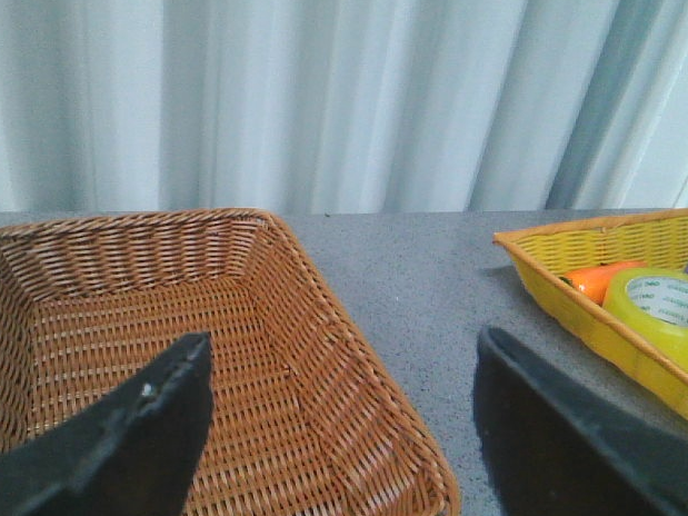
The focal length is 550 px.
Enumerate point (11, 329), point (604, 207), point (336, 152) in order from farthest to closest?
point (604, 207)
point (336, 152)
point (11, 329)

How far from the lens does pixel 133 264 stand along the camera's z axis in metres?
0.462

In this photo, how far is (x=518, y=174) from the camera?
78.4cm

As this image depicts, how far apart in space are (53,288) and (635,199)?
79.4 centimetres

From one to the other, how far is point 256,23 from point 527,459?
1.881ft

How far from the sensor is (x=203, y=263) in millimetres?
488

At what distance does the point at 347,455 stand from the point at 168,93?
415 millimetres

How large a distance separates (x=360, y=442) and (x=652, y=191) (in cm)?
71.7

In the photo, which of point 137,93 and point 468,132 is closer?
point 137,93

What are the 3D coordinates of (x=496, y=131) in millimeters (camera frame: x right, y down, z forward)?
(204, -169, 732)

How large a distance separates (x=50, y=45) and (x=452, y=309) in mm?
470

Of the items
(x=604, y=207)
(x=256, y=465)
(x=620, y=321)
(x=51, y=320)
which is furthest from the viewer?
(x=604, y=207)

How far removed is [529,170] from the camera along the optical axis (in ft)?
2.571

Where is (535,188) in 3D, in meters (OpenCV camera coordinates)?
(0.279, -0.102, 0.801)

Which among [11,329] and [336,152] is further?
[336,152]

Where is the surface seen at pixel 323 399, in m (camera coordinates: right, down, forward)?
(-0.013, 0.093, 0.365)

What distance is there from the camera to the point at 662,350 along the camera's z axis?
0.452 m

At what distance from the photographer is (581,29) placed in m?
0.683

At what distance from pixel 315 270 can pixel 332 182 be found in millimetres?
302

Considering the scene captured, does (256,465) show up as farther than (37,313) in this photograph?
No

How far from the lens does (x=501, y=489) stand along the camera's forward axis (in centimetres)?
10.1

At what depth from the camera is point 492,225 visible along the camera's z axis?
0.727m

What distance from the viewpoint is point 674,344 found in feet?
1.475
